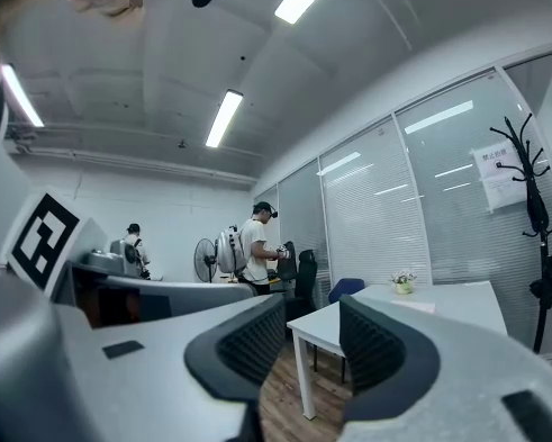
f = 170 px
The extra depth of the point at x=202, y=156 over the point at x=327, y=310 is 2.8m.
Seen from the camera, the point at x=317, y=205 lies at a depth of 2.2m.
A string stretched from the point at x=202, y=156 to the point at x=448, y=280 would measure 4.7m.
The vector from the point at x=319, y=332 to the point at x=270, y=162 has a length of 3.3m.
The camera sees the point at x=329, y=247 at a depth of 1.9m.
